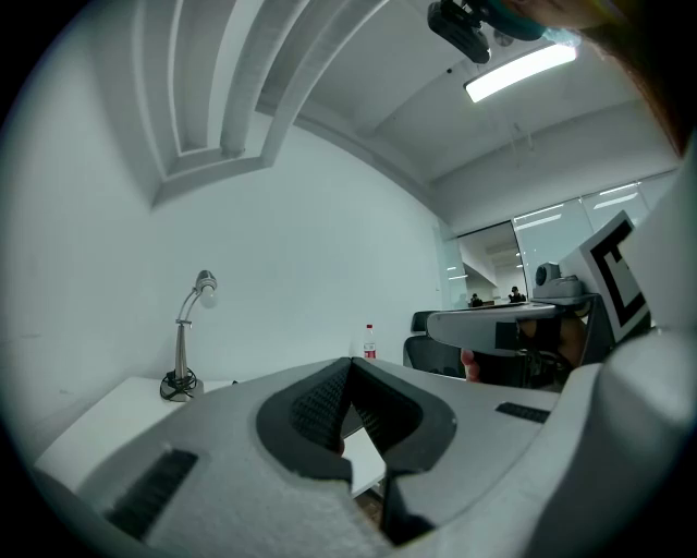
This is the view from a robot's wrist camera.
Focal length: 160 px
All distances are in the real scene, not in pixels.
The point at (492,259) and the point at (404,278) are 5277 millimeters apart.
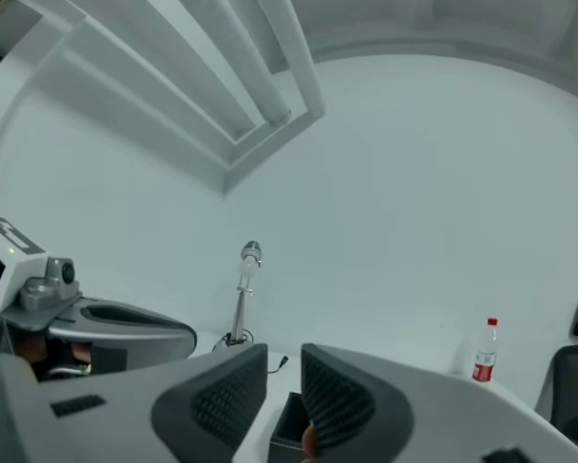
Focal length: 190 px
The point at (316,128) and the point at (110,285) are 1072 millimeters apart.
